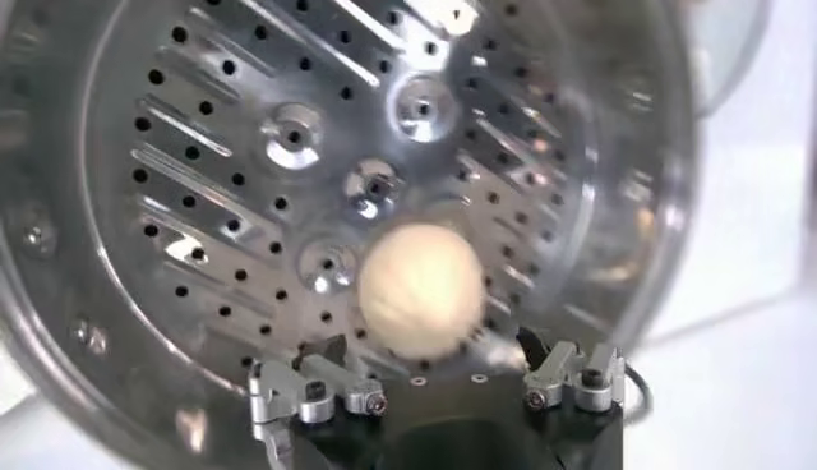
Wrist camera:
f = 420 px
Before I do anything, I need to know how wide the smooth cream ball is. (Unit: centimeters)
7
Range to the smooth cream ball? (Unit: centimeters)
21
